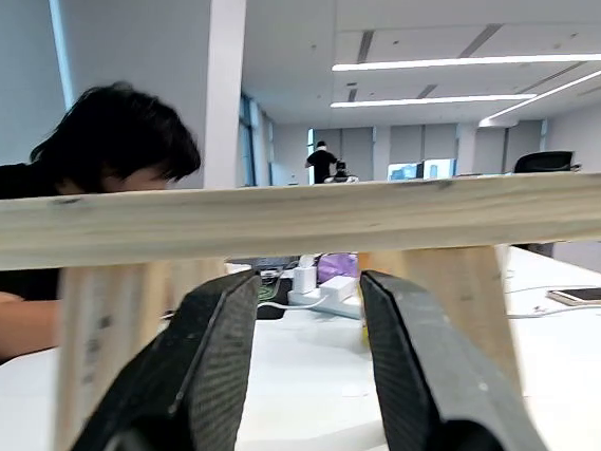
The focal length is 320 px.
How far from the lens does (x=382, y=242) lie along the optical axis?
115mm

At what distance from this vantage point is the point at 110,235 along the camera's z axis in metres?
0.113

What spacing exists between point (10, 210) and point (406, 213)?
137 mm

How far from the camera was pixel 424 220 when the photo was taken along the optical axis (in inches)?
4.53

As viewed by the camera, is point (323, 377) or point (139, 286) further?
point (323, 377)

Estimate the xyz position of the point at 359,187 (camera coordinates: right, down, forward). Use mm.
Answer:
(21, -13, 114)

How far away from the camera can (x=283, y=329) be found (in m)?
0.527

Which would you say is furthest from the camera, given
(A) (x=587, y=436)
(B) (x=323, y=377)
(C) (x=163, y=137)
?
(C) (x=163, y=137)

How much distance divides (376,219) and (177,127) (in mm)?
611

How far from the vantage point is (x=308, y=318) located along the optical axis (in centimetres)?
57.1

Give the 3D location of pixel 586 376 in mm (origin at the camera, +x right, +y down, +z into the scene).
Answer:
(344, 181, 360)

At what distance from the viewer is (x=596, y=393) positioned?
0.328 m

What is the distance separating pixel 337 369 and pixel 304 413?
94 mm

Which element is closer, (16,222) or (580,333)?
(16,222)

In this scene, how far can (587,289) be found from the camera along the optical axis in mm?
648

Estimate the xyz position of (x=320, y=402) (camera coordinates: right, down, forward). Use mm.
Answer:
(22, 194, 333)

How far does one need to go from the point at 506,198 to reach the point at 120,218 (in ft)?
0.443

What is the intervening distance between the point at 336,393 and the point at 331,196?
12.17 inches

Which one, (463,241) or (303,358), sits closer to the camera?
(463,241)

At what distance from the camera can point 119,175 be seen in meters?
0.600

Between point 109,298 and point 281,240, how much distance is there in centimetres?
7.6

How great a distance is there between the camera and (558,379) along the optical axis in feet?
1.174

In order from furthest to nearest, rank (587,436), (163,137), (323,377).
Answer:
1. (163,137)
2. (323,377)
3. (587,436)
